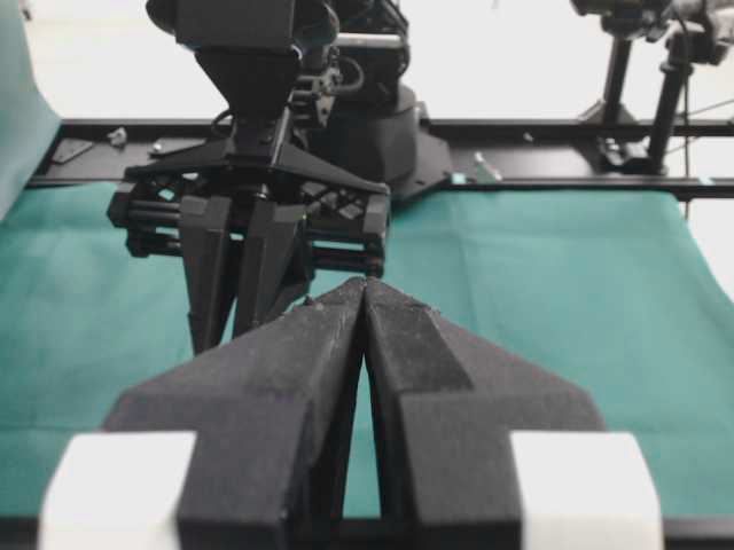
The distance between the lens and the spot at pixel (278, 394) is 6.2 cm.
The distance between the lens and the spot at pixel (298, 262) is 31.3 cm.
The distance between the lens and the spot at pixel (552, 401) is 6.0 cm.
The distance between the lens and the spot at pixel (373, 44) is 58.6 cm.
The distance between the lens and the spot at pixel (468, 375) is 6.7 cm.
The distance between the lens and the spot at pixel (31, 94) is 68.4 cm.
